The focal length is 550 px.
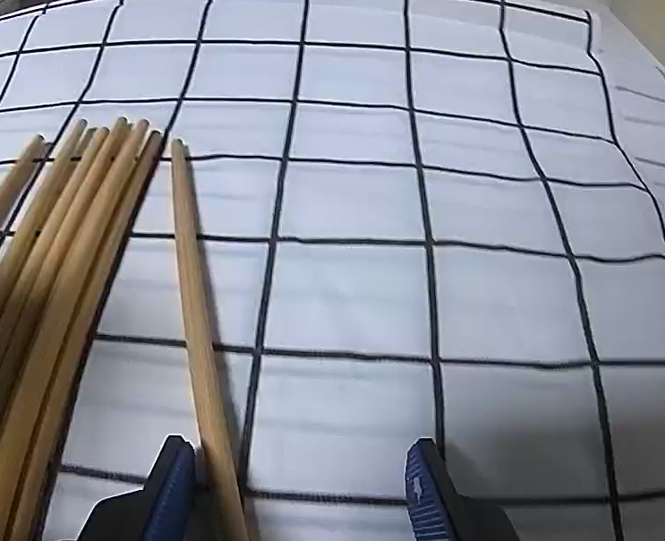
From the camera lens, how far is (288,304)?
0.153 m

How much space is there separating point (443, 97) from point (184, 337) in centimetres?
15.0

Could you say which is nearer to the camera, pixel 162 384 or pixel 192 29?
pixel 162 384

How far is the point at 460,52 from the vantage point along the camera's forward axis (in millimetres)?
235

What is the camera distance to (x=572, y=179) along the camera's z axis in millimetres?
194

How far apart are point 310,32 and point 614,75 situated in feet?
0.482

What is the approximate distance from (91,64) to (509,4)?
20.1 centimetres

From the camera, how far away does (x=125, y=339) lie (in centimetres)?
14.2

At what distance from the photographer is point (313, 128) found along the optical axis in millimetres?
206

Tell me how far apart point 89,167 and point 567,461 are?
18.1 cm

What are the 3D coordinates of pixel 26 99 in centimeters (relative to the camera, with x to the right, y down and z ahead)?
(-13.9, -8.3, 21.8)

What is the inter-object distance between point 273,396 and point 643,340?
110mm

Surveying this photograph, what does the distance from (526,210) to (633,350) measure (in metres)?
0.060

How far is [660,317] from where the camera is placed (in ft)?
0.495

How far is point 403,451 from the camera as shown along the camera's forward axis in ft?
0.415

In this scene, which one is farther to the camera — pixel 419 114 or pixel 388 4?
pixel 388 4

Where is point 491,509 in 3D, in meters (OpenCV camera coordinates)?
(0.029, 0.042, 0.089)

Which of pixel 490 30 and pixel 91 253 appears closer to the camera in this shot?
pixel 91 253

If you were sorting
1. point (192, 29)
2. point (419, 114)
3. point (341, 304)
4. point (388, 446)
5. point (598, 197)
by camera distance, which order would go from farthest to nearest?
point (192, 29), point (419, 114), point (598, 197), point (341, 304), point (388, 446)

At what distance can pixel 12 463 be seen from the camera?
112 mm

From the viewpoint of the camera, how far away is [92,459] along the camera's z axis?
119 mm

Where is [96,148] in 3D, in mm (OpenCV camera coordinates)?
(-88, -48, 192)

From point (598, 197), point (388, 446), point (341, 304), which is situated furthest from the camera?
point (598, 197)
